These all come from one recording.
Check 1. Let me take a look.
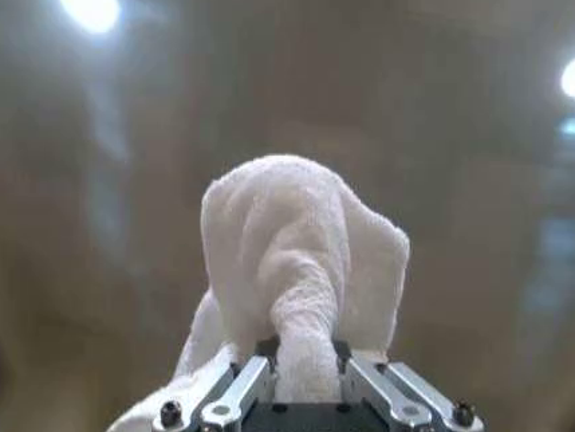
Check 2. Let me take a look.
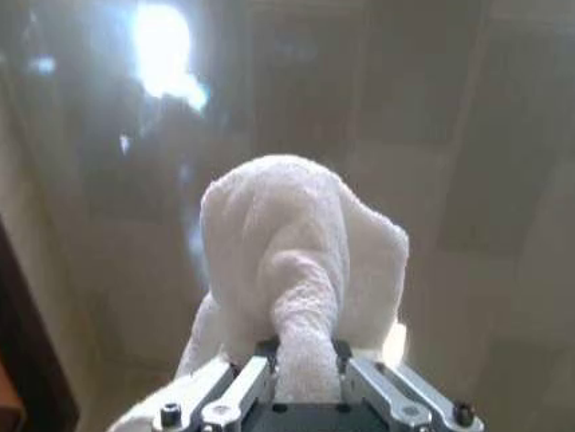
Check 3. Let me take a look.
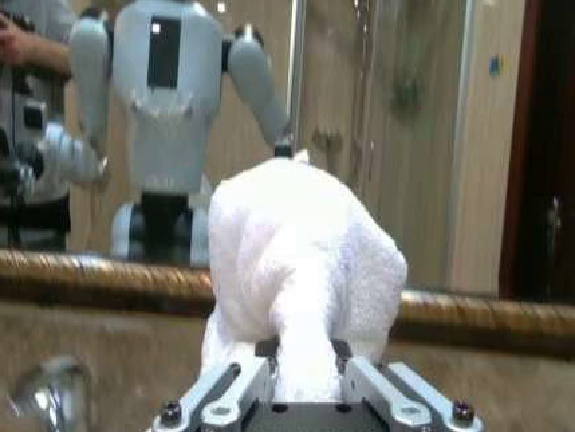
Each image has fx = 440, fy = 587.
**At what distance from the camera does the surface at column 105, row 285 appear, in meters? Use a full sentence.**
Measured from the camera, the surface at column 105, row 285 is 0.44 m away.

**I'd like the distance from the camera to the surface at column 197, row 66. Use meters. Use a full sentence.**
The range from the camera to the surface at column 197, row 66 is 1.02 m.

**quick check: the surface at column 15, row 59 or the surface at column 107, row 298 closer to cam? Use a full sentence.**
Measured from the camera, the closer of the surface at column 15, row 59 and the surface at column 107, row 298 is the surface at column 107, row 298.

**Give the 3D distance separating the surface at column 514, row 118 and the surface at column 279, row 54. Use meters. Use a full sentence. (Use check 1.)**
The distance of the surface at column 514, row 118 from the surface at column 279, row 54 is about 0.62 m.

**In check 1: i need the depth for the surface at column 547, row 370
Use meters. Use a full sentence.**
From where the picture was taken, the surface at column 547, row 370 is about 1.62 m away.

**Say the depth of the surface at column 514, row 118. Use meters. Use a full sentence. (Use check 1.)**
From the lens, the surface at column 514, row 118 is about 1.13 m away.

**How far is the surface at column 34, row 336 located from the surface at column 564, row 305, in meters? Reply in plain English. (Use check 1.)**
Straight-line distance, the surface at column 34, row 336 to the surface at column 564, row 305: 1.94 m.

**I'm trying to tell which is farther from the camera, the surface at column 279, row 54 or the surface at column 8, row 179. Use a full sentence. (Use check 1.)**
Of the surface at column 279, row 54 and the surface at column 8, row 179, the more distant from the viewpoint is the surface at column 8, row 179.

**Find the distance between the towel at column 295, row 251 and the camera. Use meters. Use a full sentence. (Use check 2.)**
The distance from the camera to the towel at column 295, row 251 comes out to 0.19 m.

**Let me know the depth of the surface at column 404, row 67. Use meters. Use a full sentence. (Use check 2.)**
The camera sees the surface at column 404, row 67 at a depth of 1.06 m.

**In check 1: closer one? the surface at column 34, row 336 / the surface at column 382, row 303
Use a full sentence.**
Comparing how far the surface at column 34, row 336 and the surface at column 382, row 303 are from the camera, the nearer is the surface at column 382, row 303.

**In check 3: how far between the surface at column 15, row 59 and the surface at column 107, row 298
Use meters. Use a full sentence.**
The direct distance between the surface at column 15, row 59 and the surface at column 107, row 298 works out to 1.10 m.

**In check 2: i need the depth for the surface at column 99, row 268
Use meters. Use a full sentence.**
The depth at the surface at column 99, row 268 is 1.52 m.

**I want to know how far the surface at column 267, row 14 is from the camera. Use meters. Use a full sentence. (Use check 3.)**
Looking through the camera, the surface at column 267, row 14 is about 2.54 m away.

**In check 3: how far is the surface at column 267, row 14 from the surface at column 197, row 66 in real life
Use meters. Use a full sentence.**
The surface at column 197, row 66 and the surface at column 267, row 14 sit about 1.65 m from each other.

